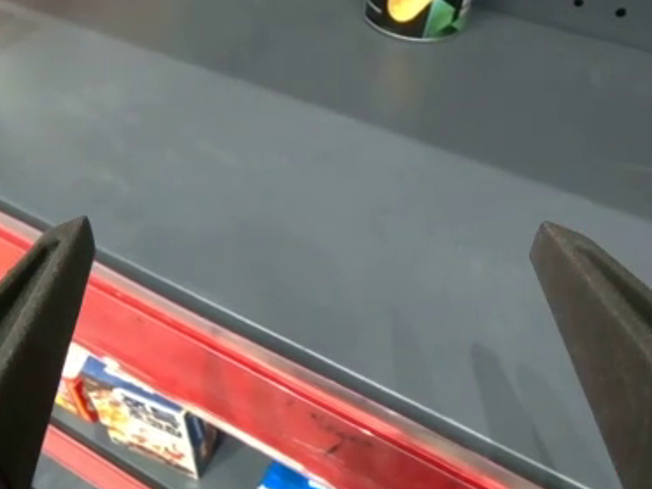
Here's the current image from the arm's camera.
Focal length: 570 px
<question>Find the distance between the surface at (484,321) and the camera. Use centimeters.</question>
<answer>25 cm</answer>
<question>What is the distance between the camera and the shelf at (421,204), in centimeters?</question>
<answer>29 cm</answer>
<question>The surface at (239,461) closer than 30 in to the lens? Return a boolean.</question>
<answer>true</answer>
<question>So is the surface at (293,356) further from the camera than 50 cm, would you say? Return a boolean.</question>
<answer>false</answer>
